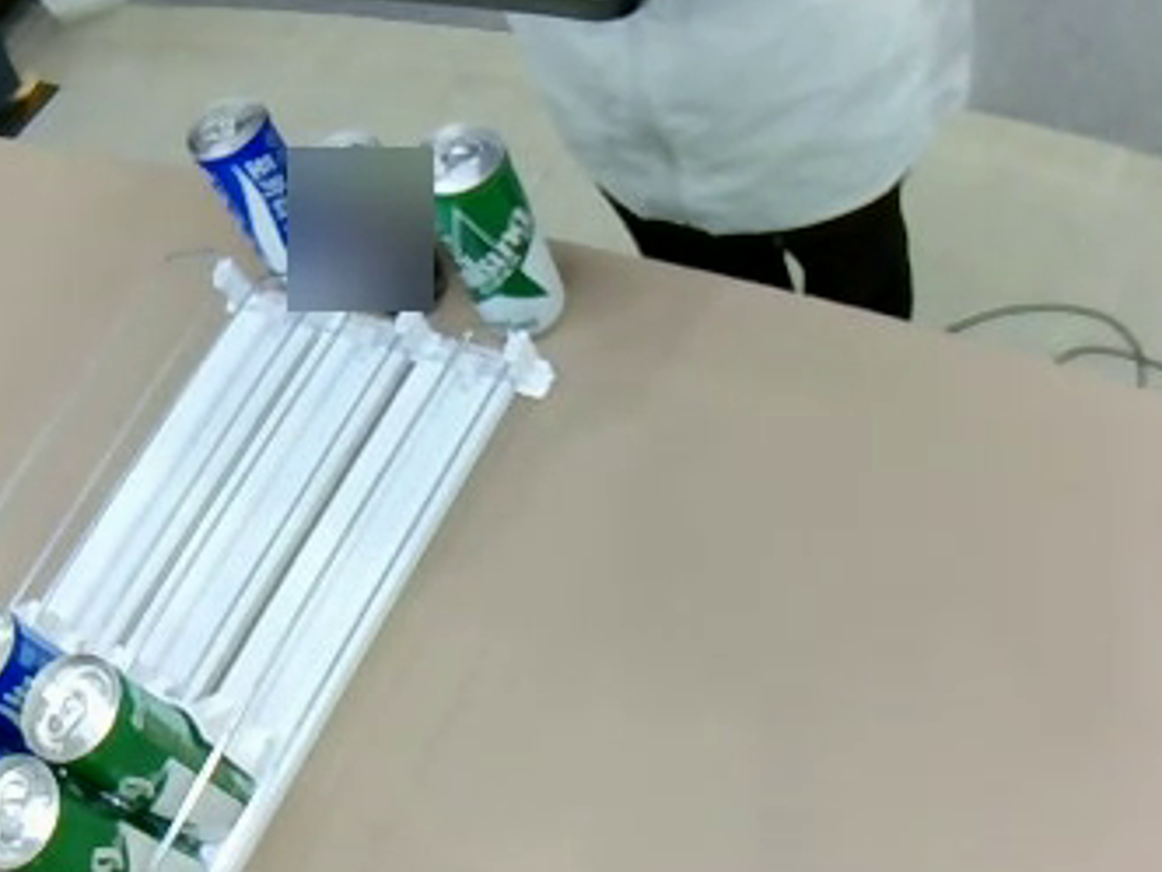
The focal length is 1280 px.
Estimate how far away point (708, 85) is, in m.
0.81
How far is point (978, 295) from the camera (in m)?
1.70
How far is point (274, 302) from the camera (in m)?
0.81
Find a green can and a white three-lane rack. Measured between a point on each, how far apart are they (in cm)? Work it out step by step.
Green can: at (491, 232), depth ≈ 65.7 cm
White three-lane rack: at (236, 562), depth ≈ 71.7 cm
Difference across the image ≈ 22.6 cm
Depth difference = 71.7 - 65.7 = 6.0 cm
Total distance = sqrt(difference across the image^2 + depth difference^2) = sqrt(22.6^2 + 6.0^2) = 23.4 cm
